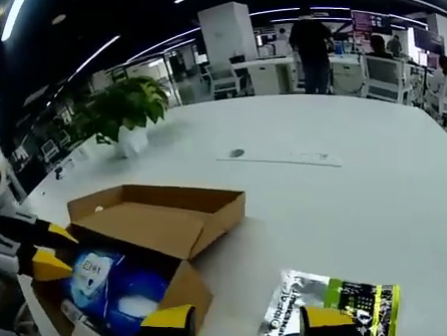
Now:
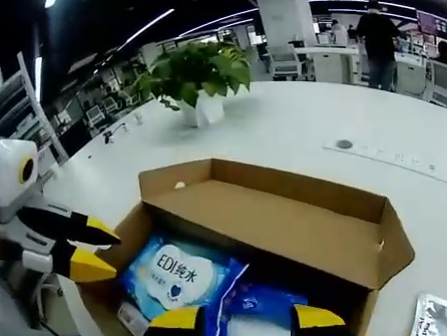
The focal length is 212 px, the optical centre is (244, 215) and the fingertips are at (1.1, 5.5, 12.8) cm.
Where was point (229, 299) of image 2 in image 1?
[113, 280]
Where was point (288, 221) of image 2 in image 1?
[160, 223]
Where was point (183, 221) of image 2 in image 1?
[97, 233]
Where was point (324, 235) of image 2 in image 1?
[178, 229]
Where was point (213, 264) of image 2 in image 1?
[110, 259]
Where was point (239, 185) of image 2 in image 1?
[143, 203]
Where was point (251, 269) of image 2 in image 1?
[127, 258]
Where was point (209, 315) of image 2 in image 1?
[102, 293]
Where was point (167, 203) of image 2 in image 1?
[87, 222]
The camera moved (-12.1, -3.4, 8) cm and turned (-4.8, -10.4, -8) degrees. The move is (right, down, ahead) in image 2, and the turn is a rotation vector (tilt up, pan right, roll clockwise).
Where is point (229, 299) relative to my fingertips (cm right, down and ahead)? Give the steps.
Match in image 1: (113, 280)
Lens distortion: too large to triangulate
Depth by eye ≈ 19.3 cm
Right of the camera ≈ -1.4 cm
Down from the camera ≈ 8.2 cm
From the fingertips = (right, down, depth) − fingertips = (-1.4, 8.2, 19.3) − (1.1, 5.5, 12.8) = (-2.5, 2.7, 6.5) cm
Would closing now pinch that exact spot? no
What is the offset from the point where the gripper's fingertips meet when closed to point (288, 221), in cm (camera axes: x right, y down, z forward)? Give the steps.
Match in image 1: (160, 223)
Lens distortion: too large to triangulate
Depth by eye ≈ 23.8 cm
Right of the camera = (x − centre x) × depth / focal length = (288 − 244) × 23.8 / 212 = 4.9 cm
Down from the camera = (y − centre y) × depth / focal length = (221 − 215) × 23.8 / 212 = 0.7 cm
From the fingertips = (right, down, depth) − fingertips = (4.9, 0.7, 23.8) − (1.1, 5.5, 12.8) = (3.8, -4.8, 11.0) cm
Would closing now pinch that exact spot? no
